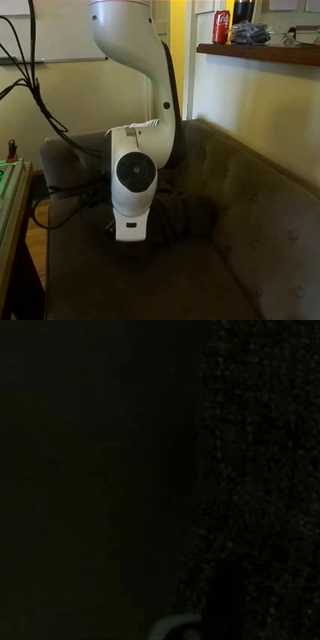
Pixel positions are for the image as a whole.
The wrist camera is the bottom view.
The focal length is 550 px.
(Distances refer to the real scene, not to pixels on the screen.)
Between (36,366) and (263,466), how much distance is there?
0.147 m

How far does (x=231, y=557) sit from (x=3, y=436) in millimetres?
140

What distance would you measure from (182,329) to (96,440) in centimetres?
7.9

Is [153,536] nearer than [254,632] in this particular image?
No

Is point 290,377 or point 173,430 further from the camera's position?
point 173,430

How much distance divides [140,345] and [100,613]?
144 mm

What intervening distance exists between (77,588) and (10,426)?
0.288ft

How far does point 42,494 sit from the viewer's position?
295mm

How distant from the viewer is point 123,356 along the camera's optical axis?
311 millimetres

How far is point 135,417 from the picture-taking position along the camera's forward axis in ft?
1.001

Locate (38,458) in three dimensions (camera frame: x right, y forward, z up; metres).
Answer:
(-0.059, 0.299, 0.010)

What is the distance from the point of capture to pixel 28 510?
293 mm

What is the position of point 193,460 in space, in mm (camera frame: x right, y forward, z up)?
(18, 302, 10)

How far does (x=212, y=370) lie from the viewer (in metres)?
0.211

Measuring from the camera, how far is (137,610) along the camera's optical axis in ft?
0.938

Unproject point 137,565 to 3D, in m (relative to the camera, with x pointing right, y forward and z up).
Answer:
(-0.011, 0.290, -0.044)

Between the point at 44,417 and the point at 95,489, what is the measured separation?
0.044m

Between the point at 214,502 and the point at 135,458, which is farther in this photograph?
the point at 135,458

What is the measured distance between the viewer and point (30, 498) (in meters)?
0.295

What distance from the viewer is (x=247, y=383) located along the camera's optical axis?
207mm

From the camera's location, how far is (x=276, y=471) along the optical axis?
0.694 feet
